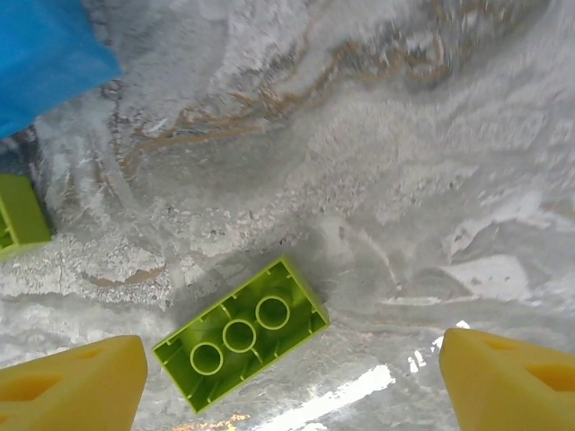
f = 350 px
1. From the camera's point of view, is pixel column 294, row 39 more than 100 mm away?
yes
2. Pixel column 490, row 215 — depth, in mm?
148 mm
3. What is the depth value of pixel column 282, row 41, in mm?
153 mm
4. Please report the distance between the lens and pixel column 531, row 303. Give it in mm.
148 mm
5. Camera-to-pixel column 147, row 27 range, in mm?
156 mm
